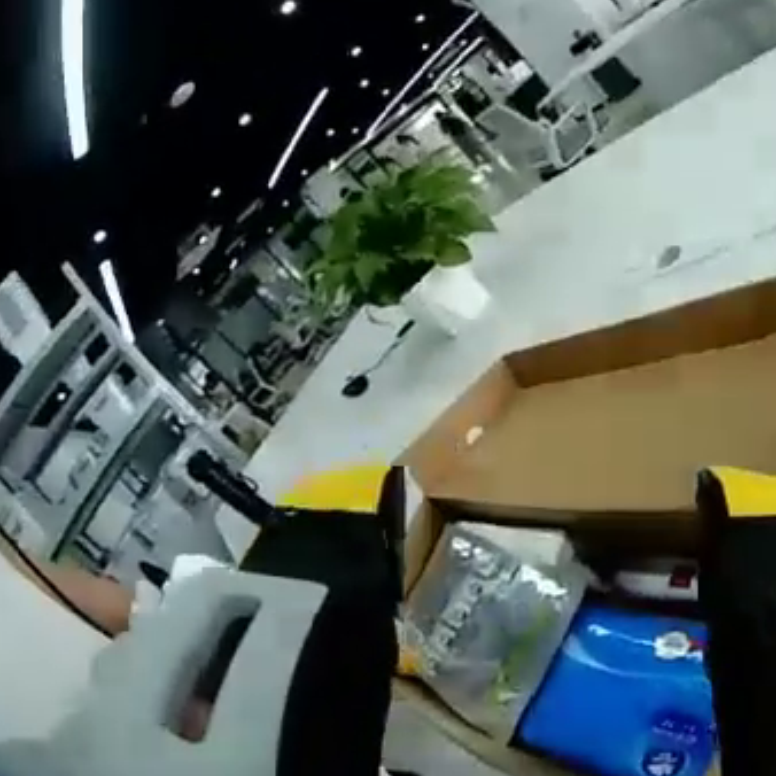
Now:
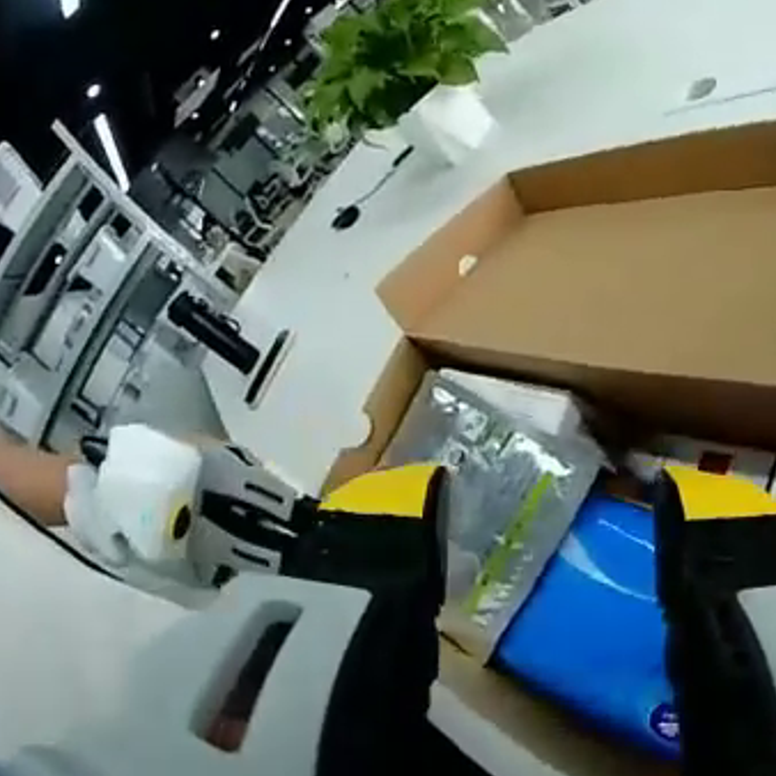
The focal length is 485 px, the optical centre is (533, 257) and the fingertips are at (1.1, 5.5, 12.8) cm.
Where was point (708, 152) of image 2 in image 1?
[668, 325]
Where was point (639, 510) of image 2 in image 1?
[626, 614]
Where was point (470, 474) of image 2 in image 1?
[488, 603]
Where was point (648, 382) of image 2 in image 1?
[626, 518]
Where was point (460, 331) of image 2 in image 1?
[471, 491]
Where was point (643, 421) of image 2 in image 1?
[626, 548]
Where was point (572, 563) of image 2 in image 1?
[574, 657]
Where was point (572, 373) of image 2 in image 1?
[564, 516]
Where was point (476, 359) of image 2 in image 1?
[486, 512]
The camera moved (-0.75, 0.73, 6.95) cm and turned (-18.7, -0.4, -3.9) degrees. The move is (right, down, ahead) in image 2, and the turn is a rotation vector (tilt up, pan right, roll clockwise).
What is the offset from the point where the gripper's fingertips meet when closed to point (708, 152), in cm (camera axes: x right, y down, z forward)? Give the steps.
Match in image 1: (668, 325)
Lens distortion: too large to triangulate
Depth ~ 30.3 cm
Right of the camera ~ 11.6 cm
Down from the camera ~ -7.0 cm
Offset = (right, down, depth) - fingertips = (11.6, -7.0, 30.3) - (1.1, 5.5, 12.8) = (10.5, -12.5, 17.5) cm
If I closed now, would that point be between the fingertips? no
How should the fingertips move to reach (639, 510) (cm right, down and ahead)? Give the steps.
Match in image 1: (626, 614)
Lens distortion: too large to triangulate
Depth ~ 20.3 cm
Right of the camera ~ 5.0 cm
Down from the camera ~ 12.0 cm
Offset = (right, down, depth) - fingertips = (5.0, 12.0, 20.3) - (1.1, 5.5, 12.8) = (3.9, 6.5, 7.5) cm
If I closed now, would that point be between the fingertips? no
